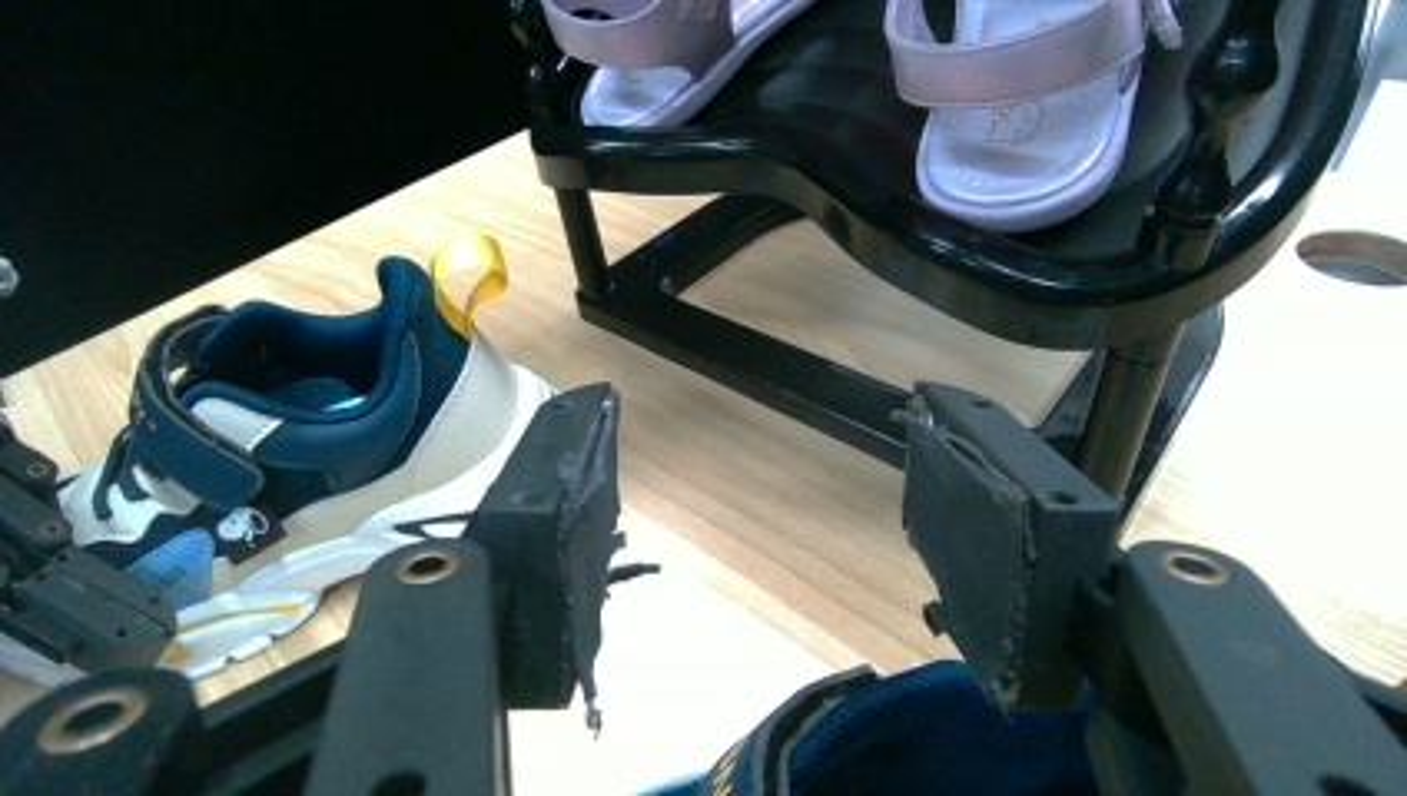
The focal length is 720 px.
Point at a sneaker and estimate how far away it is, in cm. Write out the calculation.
Location: (320, 439)
Endpoints: (99, 557), (474, 331)
Apparent size = √((474 - 99)² + (557 - 331)²) = 438 px
Actual size ≈ 13.7 cm
Depth = focal length × actual size / apparent size = 720 × 13.7 / 438 = 22.5 cm
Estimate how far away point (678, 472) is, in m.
0.29
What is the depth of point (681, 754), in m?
0.21
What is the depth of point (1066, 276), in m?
0.18
